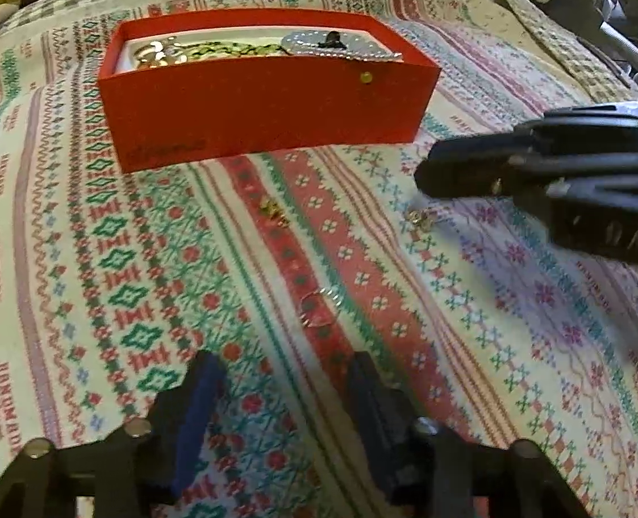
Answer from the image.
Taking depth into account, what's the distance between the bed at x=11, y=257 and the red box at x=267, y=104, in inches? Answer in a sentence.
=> Measured point to point, the bed at x=11, y=257 and the red box at x=267, y=104 are 5.7 in apart.
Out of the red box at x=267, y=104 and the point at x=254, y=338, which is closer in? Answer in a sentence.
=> Looking at the red box at x=267, y=104 and the point at x=254, y=338, what sits nearer the lens is the point at x=254, y=338.
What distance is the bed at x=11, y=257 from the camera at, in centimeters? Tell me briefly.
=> The depth of the bed at x=11, y=257 is 11.6 cm.
